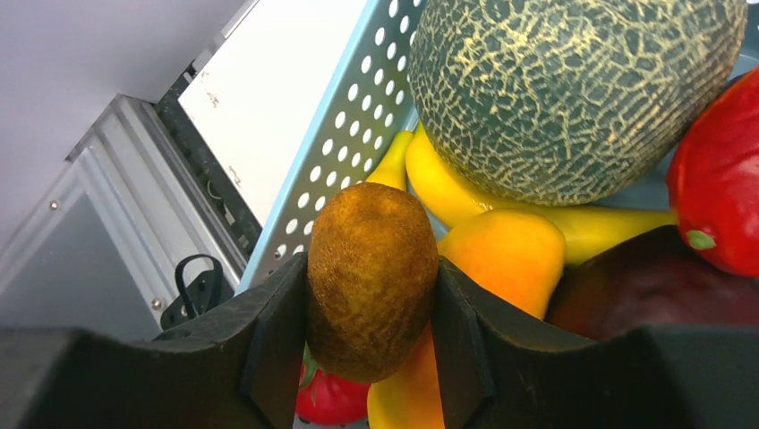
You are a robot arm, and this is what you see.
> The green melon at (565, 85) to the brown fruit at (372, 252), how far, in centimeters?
It's about 8 centimeters.
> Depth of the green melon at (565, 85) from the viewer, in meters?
I'd estimate 0.12 meters.
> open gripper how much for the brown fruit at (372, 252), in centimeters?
About 4 centimeters across.
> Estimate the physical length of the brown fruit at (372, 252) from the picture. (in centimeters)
It comes to about 7 centimeters.
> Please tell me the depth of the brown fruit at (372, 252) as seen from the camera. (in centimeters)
The depth is 11 centimeters.
